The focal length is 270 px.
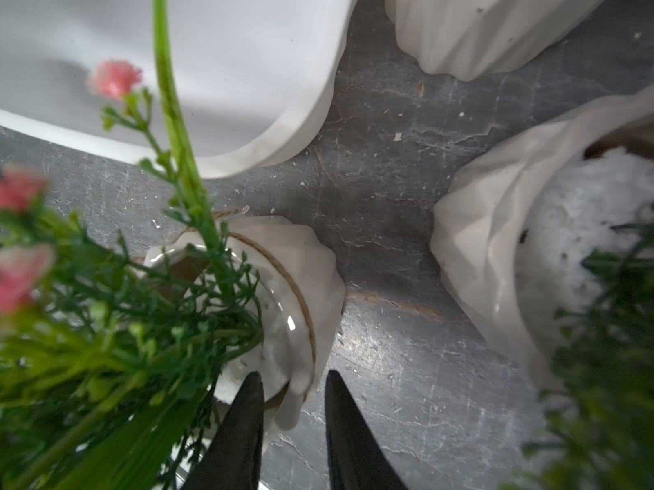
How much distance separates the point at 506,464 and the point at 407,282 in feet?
0.35

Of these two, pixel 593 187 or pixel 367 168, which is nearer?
pixel 593 187

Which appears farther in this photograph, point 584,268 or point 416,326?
point 416,326

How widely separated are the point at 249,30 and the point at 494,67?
0.14m

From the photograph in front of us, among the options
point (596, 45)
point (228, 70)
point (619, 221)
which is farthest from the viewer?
point (228, 70)

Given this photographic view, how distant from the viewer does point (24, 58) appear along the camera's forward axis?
0.548 feet

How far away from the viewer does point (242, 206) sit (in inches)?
7.00

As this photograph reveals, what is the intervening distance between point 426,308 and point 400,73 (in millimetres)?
123

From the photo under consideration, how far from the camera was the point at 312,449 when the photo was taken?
7.33 inches

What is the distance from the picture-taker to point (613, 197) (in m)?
0.09

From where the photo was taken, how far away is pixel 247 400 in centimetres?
7.8

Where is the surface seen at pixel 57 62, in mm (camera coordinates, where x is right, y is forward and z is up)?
(-205, 183, 130)

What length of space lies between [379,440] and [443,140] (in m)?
0.17

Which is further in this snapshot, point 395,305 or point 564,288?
point 395,305

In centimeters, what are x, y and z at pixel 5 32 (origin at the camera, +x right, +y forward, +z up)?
(-21.5, 15.7, 13.3)

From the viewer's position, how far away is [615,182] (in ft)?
0.31

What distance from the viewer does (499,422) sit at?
16.4 centimetres

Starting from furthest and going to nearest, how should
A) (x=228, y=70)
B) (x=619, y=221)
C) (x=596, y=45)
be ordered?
(x=228, y=70) → (x=596, y=45) → (x=619, y=221)

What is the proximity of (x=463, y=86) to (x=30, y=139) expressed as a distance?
333 millimetres

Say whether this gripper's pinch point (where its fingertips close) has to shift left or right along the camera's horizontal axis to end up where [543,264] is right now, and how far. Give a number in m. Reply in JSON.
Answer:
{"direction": "right", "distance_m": 0.082}

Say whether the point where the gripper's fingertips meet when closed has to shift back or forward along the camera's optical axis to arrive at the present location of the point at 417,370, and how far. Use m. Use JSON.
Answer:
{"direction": "forward", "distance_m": 0.073}

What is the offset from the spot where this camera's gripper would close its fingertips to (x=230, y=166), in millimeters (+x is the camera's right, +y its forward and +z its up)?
(-26, 5, 77)

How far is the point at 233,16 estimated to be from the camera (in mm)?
164

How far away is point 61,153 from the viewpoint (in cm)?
20.2

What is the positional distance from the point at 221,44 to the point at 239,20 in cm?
1.8

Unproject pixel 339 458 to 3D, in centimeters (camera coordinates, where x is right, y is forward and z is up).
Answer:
(0.3, 6.8, -4.8)

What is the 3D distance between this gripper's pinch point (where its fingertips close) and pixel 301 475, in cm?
13.5
